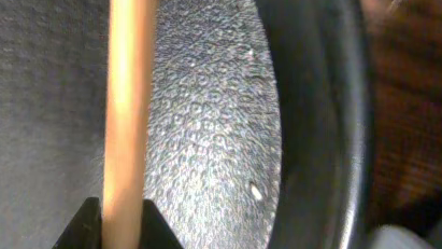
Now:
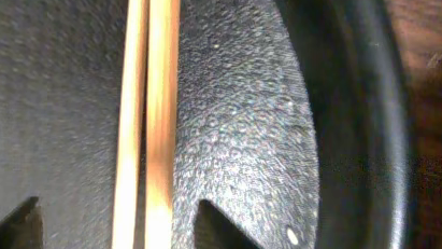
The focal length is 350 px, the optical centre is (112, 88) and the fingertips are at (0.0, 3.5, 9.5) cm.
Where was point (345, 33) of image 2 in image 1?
out of view
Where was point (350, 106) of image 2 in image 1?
[310, 50]
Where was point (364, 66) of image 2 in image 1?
[323, 5]
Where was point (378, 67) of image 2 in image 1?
[337, 2]
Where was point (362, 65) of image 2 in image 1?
[322, 4]
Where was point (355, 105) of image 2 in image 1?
[315, 49]
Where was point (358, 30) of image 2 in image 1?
out of view
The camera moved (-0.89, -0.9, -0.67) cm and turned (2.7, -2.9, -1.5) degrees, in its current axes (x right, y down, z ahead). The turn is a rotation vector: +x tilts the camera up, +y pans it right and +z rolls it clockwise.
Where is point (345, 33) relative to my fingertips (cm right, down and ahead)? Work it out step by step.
Match in image 1: out of view, so can't triangulate
Depth by eye ≈ 8.8 cm
Right of the camera = (x − centre x) × depth / focal length = (345 − 112) × 8.8 / 350 = 5.9 cm
Down from the camera = (y − centre y) × depth / focal length = (33 − 88) × 8.8 / 350 = -1.4 cm
From the fingertips = (right, down, depth) − fingertips = (5.9, -1.4, 8.8) − (0.0, 3.5, 9.5) = (5.9, -4.9, -0.7) cm
Between the fingers? no
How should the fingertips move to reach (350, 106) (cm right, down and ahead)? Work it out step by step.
Match in image 1: (310, 50)
Lens distortion: small
Corrected for the turn = (310, 50) rotated by (-2.7, 2.9, 1.5) degrees = (334, 71)
Parallax in y = 71 − 106 = -35 px
Pixels from centre = 71 − 88 = -17 px
Depth = (focal length × move down − pixels from centre × move ahead) / parallax = (350 × (-0.9) − (-17) × (-0.67)) / (-35) = (-315 − 11.39) / (-35) = -326.39 / (-35) = 9.3 cm
Right of the camera = (x − centre x) × depth / focal length = (350 − 112) × 9.3 / 350 = 6.3 cm
Down from the camera = (y − centre y) × depth / focal length = (106 − 88) × 9.3 / 350 = 0.5 cm
From the fingertips = (right, down, depth) − fingertips = (6.3, 0.5, 9.3) − (0.0, 3.5, 9.5) = (6.3, -3.0, -0.2) cm
Between the fingers? no
